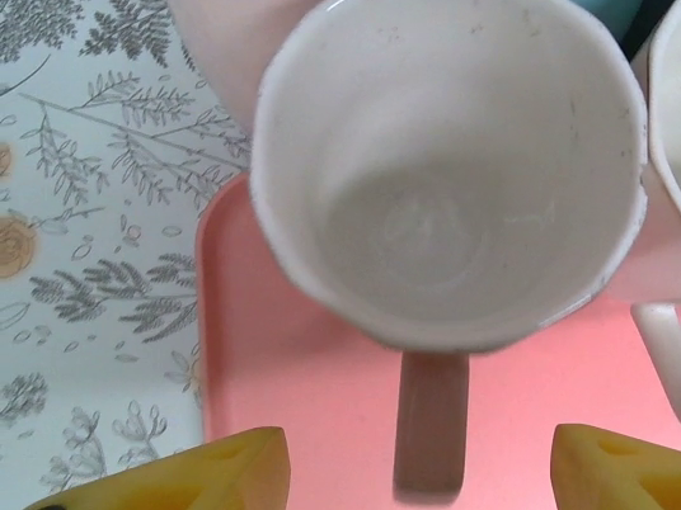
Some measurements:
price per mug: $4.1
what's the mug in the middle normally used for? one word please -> drinking
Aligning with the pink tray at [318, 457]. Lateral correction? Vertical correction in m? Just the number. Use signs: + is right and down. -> -0.039, +0.082
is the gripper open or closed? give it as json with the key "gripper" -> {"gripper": "open"}
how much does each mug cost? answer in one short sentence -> each mug costs $4.1.
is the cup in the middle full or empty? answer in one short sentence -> the cup in the middle is empty.
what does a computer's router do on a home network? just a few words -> directs traffic between devices and the internet
